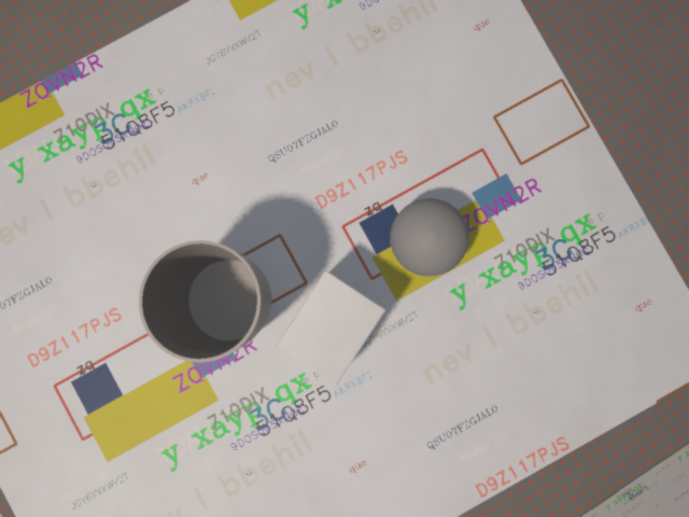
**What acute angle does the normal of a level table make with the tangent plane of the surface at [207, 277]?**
89°.

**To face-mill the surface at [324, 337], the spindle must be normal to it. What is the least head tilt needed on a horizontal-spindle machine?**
90°.

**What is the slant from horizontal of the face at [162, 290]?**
89°.

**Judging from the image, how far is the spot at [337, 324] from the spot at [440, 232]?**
10cm.

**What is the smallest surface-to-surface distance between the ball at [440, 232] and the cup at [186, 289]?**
9cm.

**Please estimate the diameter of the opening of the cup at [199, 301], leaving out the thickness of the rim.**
7cm.

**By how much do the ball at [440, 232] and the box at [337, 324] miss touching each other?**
3cm.

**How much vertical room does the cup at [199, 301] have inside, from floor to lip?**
11cm.

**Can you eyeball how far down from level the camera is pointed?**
87°.

